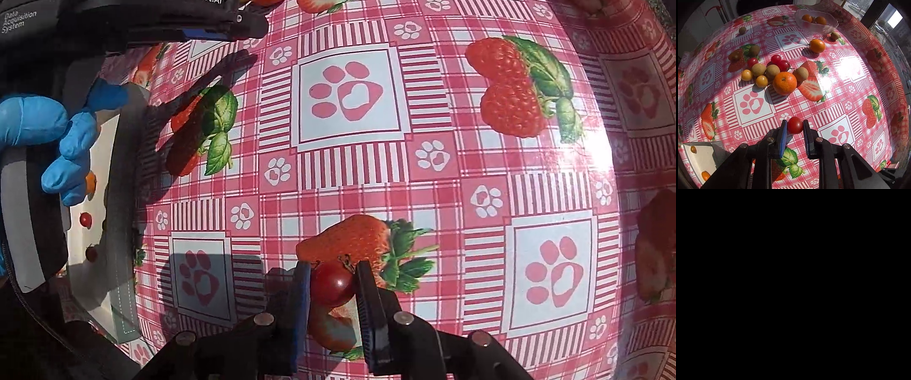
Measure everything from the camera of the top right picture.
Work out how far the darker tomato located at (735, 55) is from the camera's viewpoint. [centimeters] 15.2 centimeters
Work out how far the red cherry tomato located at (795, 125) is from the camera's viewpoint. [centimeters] 11.2 centimeters
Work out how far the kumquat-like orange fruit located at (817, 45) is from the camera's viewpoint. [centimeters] 16.0 centimeters
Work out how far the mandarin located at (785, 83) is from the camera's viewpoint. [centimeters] 13.0 centimeters
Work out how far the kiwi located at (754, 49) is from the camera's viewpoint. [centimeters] 15.5 centimeters
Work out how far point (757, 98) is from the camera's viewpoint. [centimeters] 15.3 centimeters
